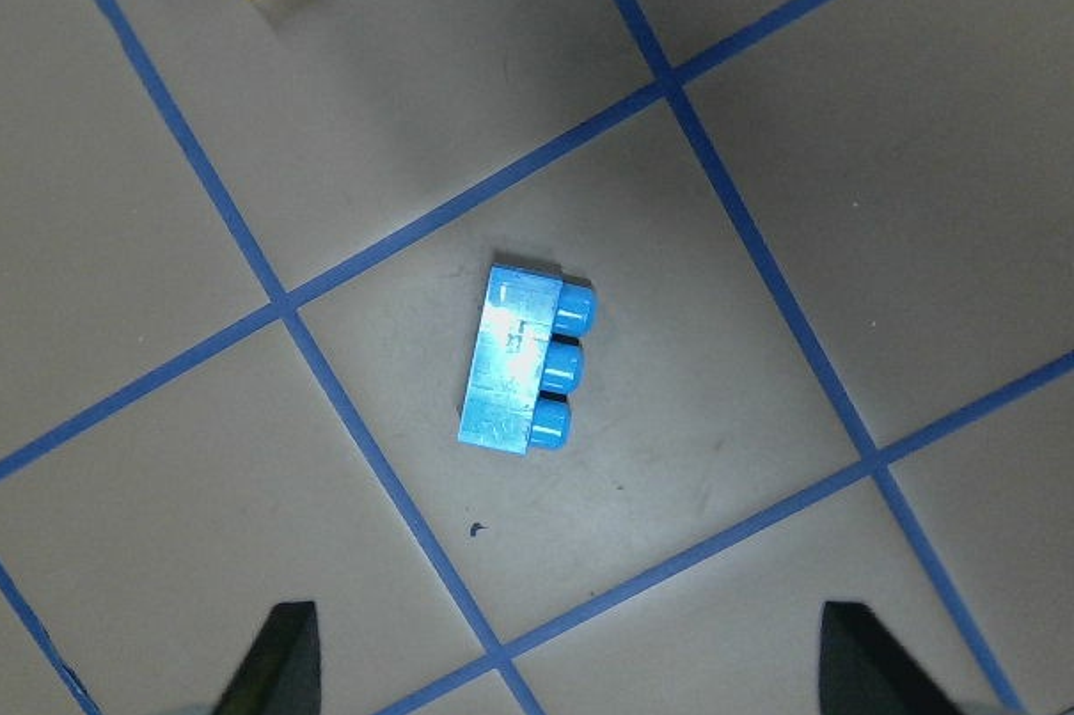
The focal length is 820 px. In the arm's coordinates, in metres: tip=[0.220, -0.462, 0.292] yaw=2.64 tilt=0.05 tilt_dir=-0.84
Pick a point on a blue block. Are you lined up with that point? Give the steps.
Blue block: pixel (528, 309)
Spot straight below the gripper: (561, 381)
Gap right in the picture ≈ -0.017 m
Gap up in the picture ≈ 0.039 m
Picture right, in the arm's axes = (cos(yaw), sin(yaw)) = (cos(2.64), sin(2.64)) = (-0.877, 0.481)
Picture up, in the arm's axes = (-sin(yaw), cos(yaw)) = (-0.481, -0.877)
Move = gap right · picture right + gap up · picture up = -0.017 · (-0.877, 0.481) + 0.039 · (-0.481, -0.877) = (-0.004, -0.042) m
Goal = tip + move = (0.220, -0.462) + (-0.004, -0.042) = (0.216, -0.504) m
Distance to move = √((-0.004)² + (-0.042)²) = 0.042 m
Lined up (within 0.02 m)? 0.042 ≥ 0.02, so no
